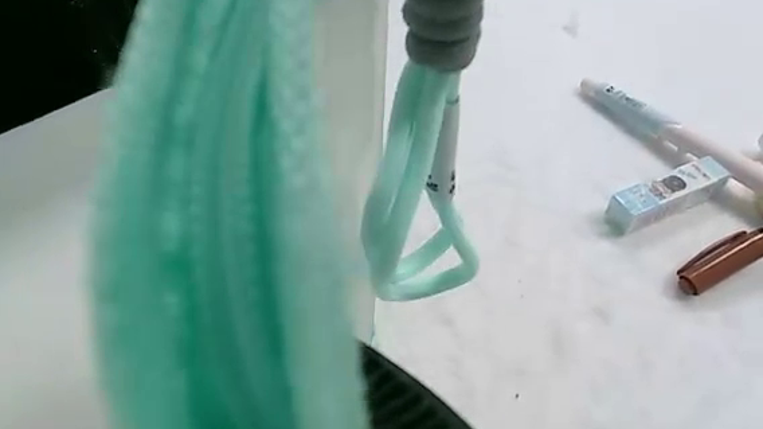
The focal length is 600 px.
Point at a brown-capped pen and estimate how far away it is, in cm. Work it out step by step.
Pixel: (734, 252)
Endpoints: (713, 245), (731, 275)
Size in pixels = √((731 - 713)² + (275 - 245)²) = 35 px
Real size ≈ 1.5 cm
Distance = focal length × real size / size in pixels = 600 × 1.5 / 35 = 25.7 cm
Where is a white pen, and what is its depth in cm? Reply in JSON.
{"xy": [623, 109], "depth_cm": 35.5}
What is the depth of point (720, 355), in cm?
25.5
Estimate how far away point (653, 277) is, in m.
0.28
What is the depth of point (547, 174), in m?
0.34
